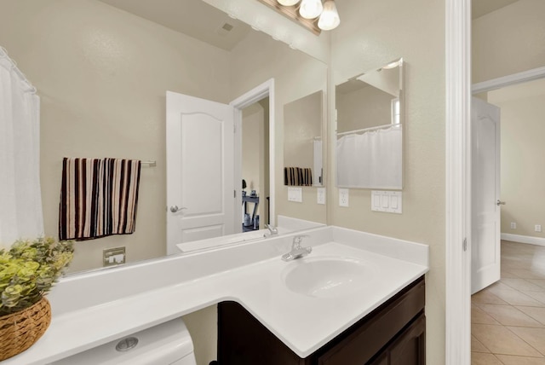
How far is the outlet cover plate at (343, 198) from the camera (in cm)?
159.2
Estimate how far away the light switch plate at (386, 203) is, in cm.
137.0
